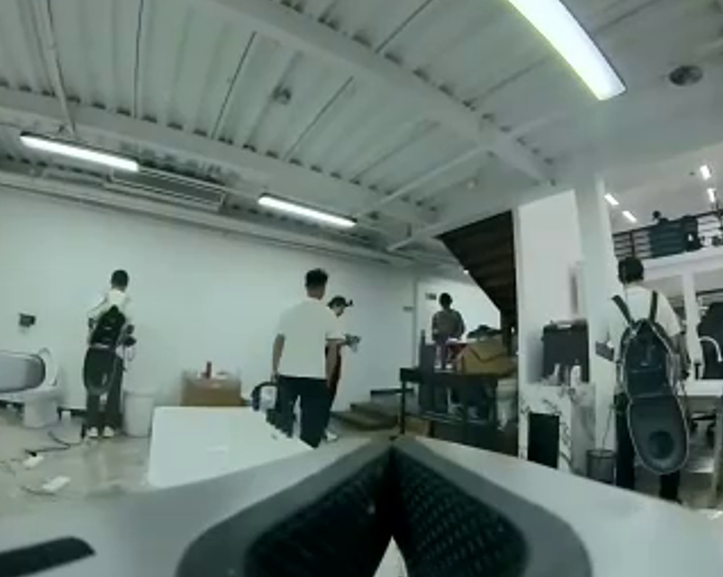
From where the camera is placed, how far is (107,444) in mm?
2790

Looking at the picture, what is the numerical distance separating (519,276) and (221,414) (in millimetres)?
3242

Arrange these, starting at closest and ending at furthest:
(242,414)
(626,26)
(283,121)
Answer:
(626,26) < (242,414) < (283,121)

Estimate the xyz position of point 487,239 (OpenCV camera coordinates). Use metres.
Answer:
(1.756, -0.682, 4.546)

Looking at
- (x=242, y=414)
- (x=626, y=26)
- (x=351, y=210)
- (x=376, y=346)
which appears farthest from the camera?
(x=376, y=346)

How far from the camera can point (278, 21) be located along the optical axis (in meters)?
1.654

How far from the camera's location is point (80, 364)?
3.481m

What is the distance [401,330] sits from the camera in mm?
6186

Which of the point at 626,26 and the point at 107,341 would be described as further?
the point at 107,341

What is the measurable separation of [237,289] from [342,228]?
6.126ft

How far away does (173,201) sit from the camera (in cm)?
395.7

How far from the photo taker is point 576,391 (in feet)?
7.859

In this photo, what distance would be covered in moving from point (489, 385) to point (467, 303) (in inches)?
121.65

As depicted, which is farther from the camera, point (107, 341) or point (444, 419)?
point (444, 419)

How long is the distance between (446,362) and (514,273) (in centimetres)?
169.7

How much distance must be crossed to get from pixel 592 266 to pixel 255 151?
11.536 ft

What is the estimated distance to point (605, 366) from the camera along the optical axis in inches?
98.32

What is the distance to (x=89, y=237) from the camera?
3.693 m

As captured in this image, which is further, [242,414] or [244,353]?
[244,353]

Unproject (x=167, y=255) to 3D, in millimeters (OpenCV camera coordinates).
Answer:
(-2558, -416, 4226)

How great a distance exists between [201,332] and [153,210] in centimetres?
167.5

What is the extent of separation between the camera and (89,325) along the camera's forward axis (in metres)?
3.092

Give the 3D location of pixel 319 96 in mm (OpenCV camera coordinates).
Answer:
(-360, -1546, 2544)
